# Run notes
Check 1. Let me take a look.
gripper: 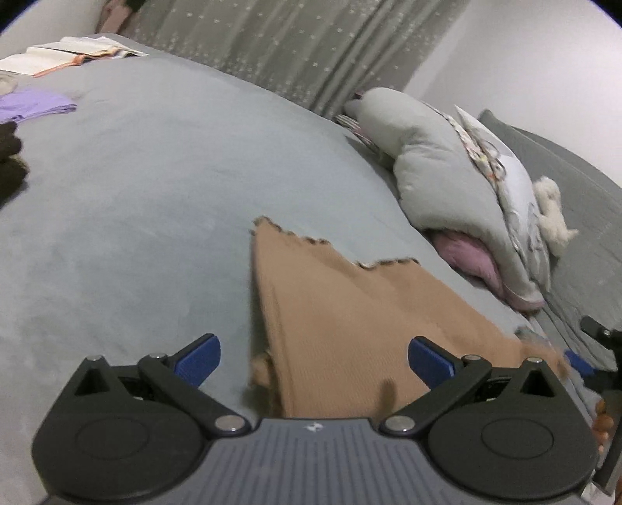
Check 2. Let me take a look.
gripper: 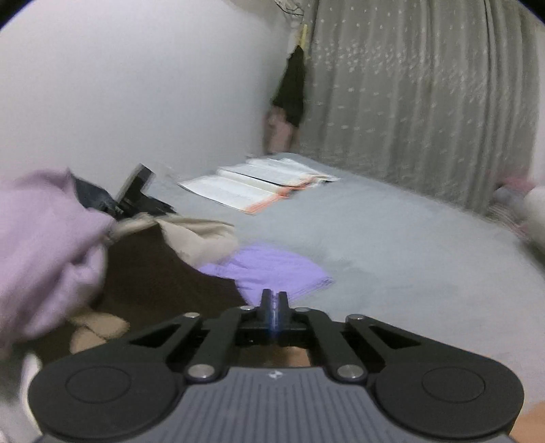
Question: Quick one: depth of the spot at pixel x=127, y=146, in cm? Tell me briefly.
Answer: The spot at pixel x=127, y=146 sits about 115.4 cm away.

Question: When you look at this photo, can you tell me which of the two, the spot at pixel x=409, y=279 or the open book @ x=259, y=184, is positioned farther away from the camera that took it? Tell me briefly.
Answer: the open book @ x=259, y=184

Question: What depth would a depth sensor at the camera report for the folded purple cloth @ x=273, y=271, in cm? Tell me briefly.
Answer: It's roughly 40.0 cm from the lens.

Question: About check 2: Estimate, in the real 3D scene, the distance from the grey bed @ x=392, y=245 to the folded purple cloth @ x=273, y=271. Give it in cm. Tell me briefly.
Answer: Around 32.6 cm, point to point.

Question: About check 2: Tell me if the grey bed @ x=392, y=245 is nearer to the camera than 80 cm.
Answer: Yep

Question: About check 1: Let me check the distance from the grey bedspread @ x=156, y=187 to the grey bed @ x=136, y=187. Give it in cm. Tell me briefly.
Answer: Roughly 2.4 cm.

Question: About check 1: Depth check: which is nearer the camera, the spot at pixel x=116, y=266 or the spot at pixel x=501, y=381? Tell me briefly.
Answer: The closer one is the spot at pixel x=501, y=381.

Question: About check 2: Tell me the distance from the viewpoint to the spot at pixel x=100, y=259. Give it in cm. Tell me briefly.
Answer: Somewhere near 25.2 cm.

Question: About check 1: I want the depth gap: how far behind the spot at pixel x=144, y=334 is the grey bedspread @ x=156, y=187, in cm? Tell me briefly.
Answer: 11.0 cm farther.

